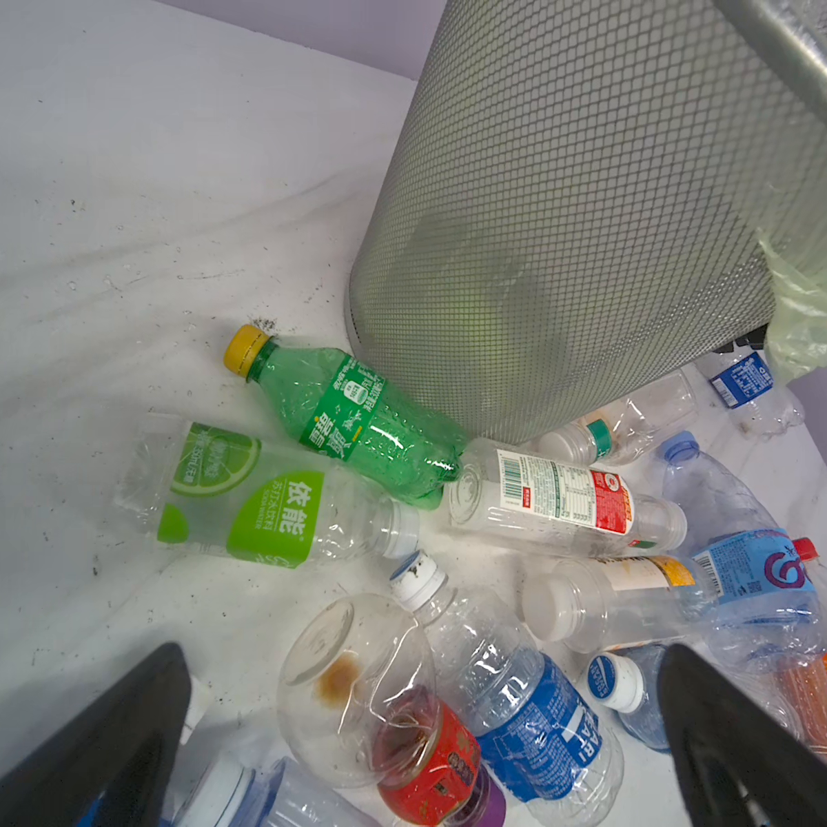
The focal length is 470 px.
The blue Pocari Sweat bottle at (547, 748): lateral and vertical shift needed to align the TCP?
Pointing the fingers straight at the blue Pocari Sweat bottle at (547, 748) calls for a shift of 6.6 cm to the right and 17.5 cm down.
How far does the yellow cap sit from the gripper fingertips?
The distance separating the yellow cap from the fingertips is 23.3 cm.
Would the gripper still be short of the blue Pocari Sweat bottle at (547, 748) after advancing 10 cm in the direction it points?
Nope
